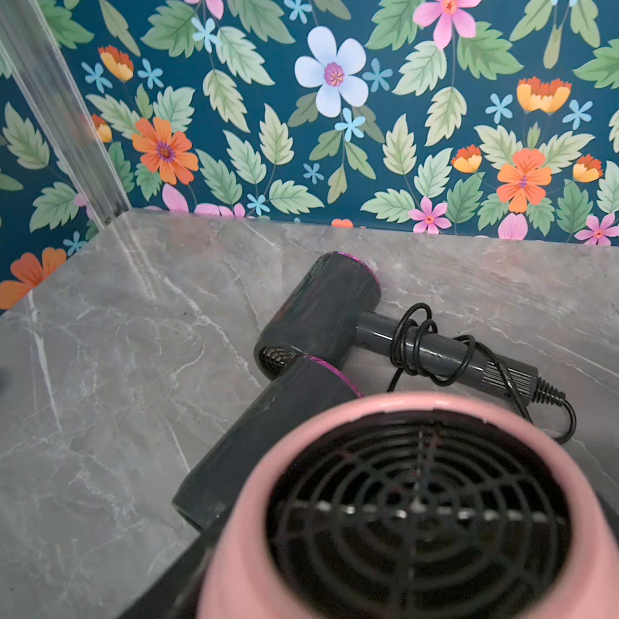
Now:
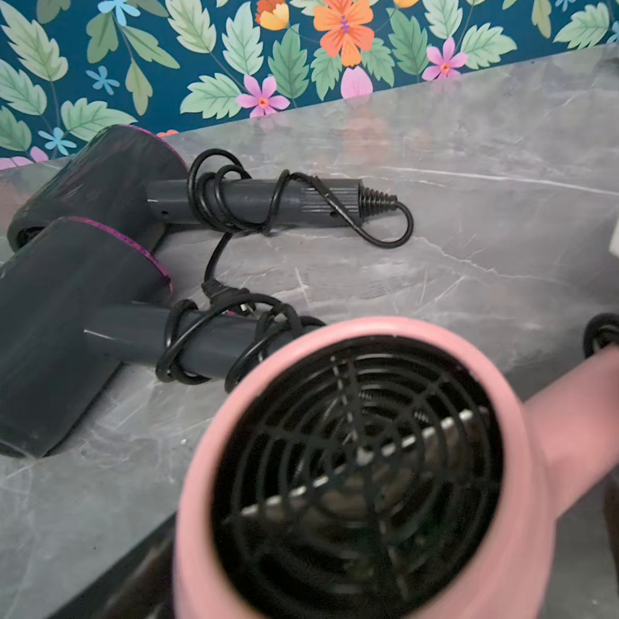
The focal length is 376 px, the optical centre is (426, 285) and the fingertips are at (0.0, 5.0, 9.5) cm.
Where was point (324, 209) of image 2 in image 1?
[500, 385]
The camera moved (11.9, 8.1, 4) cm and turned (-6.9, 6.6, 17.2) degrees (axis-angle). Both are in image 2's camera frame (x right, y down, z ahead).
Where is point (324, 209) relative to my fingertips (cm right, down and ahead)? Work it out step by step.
In image 1: (500, 385)
Lens distortion: small
With the camera's turn undone = (500, 385) rotated by (6.9, -6.6, -17.2) degrees = (474, 318)
Disparity in x = 474 - 324 = 150 px
Pixels from centre = 474 - 426 = 48 px
Depth = (focal length × move right - pixels from centre × move ahead) / disparity = (376 × 11.9 - 48 × 4) / 150 = (4474.4 - 192) / 150 = 4282.4 / 150 = 28.5 cm
Right of the camera ≈ -7.7 cm
Down from the camera ≈ -5.4 cm
From the fingertips = (right, down, depth) - fingertips = (-7.7, -5.4, 28.5) - (0.0, 5.0, 9.5) = (-7.7, -10.4, 19.0) cm
Between the fingers? no
